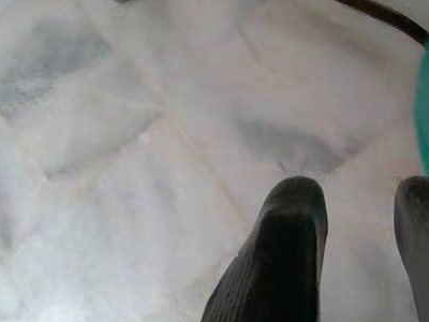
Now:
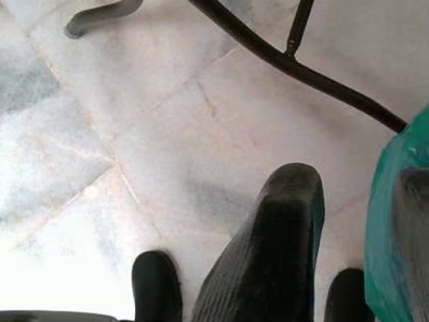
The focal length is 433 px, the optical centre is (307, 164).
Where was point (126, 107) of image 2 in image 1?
[173, 59]
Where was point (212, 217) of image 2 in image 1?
[262, 151]
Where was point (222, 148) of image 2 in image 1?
[267, 87]
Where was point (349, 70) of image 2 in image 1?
hidden
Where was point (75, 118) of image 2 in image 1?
[126, 74]
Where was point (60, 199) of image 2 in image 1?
[116, 147]
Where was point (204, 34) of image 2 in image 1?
out of view
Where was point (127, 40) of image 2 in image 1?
out of view
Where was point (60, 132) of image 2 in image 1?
[113, 87]
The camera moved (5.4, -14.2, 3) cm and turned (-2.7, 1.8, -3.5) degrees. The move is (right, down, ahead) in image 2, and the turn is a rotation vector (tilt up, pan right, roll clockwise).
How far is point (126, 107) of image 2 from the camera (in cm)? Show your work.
In image 1: (173, 59)
Lens distortion: small
With the camera's turn undone = (173, 59) rotated by (2.7, -1.8, 3.5) degrees = (164, 27)
Parallax in y = 27 − 107 = -80 px
Pixels from centre = 27 − 164 = -137 px
Depth = (focal length × move down − pixels from centre × move ahead) / parallax = (433 × (-14.2) − (-137) × 3) / (-80) = (-6148.6 − (-411)) / (-80) = -5737.6 / (-80) = 71.7 cm
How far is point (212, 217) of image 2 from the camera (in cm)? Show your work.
In image 1: (262, 151)
Lens distortion: small
With the camera's turn undone = (262, 151) rotated by (2.7, -1.8, 3.5) degrees = (250, 127)
Parallax in y = 127 − 217 = -90 px
Pixels from centre = 127 − 164 = -37 px
Depth = (focal length × move down − pixels from centre × move ahead) / parallax = (433 × (-14.2) − (-37) × 3) / (-90) = (-6148.6 − (-111)) / (-90) = -6037.6 / (-90) = 67.1 cm
